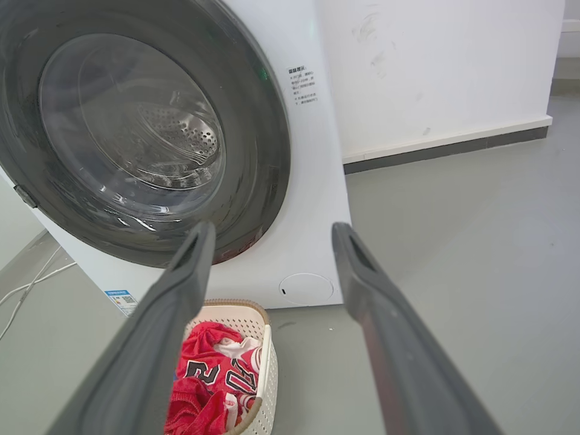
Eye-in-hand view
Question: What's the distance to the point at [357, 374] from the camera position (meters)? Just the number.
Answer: 0.577

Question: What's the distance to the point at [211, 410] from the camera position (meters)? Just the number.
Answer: 0.467

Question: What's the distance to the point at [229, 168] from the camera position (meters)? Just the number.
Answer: 0.446

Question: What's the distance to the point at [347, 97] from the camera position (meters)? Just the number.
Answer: 0.976

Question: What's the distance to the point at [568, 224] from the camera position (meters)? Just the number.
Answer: 0.736

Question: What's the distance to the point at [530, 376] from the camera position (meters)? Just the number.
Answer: 0.516

